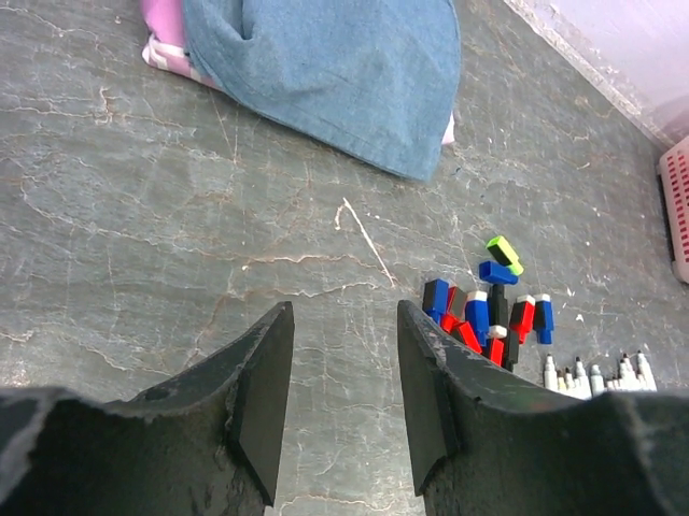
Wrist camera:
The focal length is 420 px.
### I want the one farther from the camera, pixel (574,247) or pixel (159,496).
pixel (574,247)

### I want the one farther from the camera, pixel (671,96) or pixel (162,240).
pixel (671,96)

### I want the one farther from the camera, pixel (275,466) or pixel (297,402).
pixel (297,402)

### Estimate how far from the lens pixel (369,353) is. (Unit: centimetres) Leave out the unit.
25.8

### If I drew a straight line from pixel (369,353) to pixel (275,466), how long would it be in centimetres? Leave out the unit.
15.3

